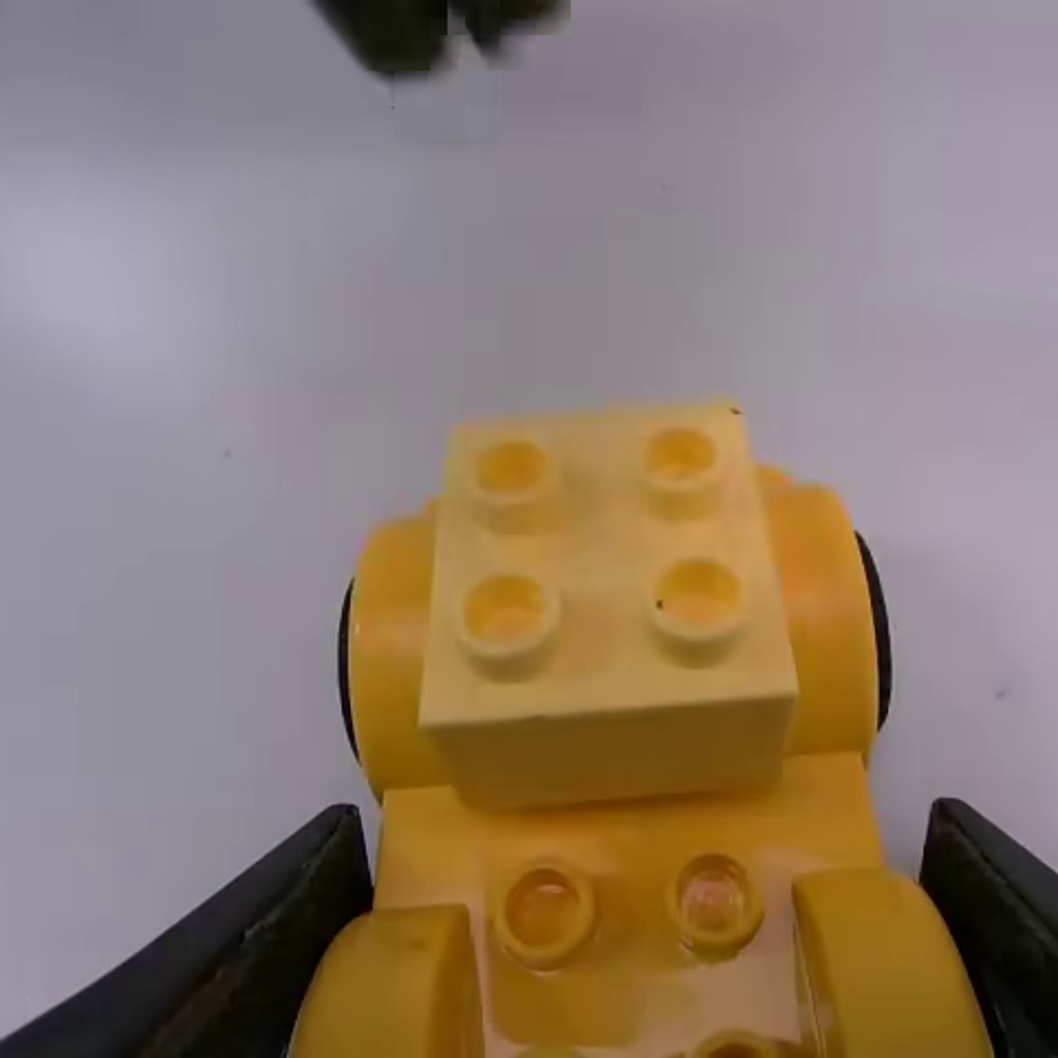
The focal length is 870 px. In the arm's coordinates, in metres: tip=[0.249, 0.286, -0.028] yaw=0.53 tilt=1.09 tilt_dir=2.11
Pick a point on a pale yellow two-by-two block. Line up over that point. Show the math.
Pale yellow two-by-two block: pixel (607, 574)
Going straight down, the gripper lands at: (650, 856)
Gap right in the picture: about -0.003 m
Gap up in the picture: about 0.018 m
Picture right, in the arm's axes = (cos(yaw), sin(yaw)) = (cos(0.53), sin(0.53)) = (0.863, 0.506)
Picture up, in the arm's axes = (-sin(yaw), cos(yaw)) = (-0.506, 0.863)
Move = gap right * picture right + gap up * picture up = -0.003 * (0.863, 0.506) + 0.018 * (-0.506, 0.863) = (-0.012, 0.014) m
Goal = tip + move = (0.249, 0.286) + (-0.012, 0.014) = (0.237, 0.300) m
Length of the move = sqrt((-0.012)^2 + 0.014^2) = 0.018 m
Already lined up (within 0.02 m)? 0.018 < 0.02, so yes
